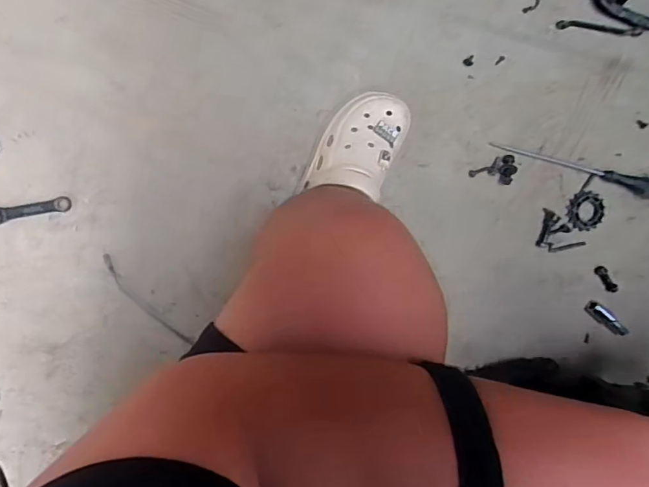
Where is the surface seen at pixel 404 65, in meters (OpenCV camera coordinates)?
(0.124, -0.279, 0.798)

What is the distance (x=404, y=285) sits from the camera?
0.27m

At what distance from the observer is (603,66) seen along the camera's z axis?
0.82 meters

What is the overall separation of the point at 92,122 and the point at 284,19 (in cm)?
32.5

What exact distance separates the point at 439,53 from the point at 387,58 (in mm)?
84

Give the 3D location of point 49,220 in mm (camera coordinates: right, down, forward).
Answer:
(-417, -35, 738)

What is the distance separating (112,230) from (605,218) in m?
0.80

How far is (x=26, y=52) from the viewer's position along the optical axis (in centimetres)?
71.6

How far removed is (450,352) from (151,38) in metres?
0.69

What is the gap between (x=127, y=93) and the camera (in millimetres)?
743

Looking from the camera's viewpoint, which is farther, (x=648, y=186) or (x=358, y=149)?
(x=648, y=186)

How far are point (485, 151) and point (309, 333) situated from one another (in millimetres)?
634

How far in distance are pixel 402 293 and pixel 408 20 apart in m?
0.65

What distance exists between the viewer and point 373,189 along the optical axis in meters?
0.71

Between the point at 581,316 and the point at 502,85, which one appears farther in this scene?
the point at 581,316

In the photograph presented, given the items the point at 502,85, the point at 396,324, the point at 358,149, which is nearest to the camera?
the point at 396,324

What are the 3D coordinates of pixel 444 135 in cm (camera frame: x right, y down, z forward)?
(19.2, -17.4, 82.3)

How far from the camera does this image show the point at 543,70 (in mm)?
806

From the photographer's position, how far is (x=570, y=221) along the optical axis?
0.85 metres

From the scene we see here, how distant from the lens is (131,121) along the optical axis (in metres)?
0.75

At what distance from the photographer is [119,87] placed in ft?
2.42

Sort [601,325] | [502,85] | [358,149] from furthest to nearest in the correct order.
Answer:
1. [601,325]
2. [502,85]
3. [358,149]
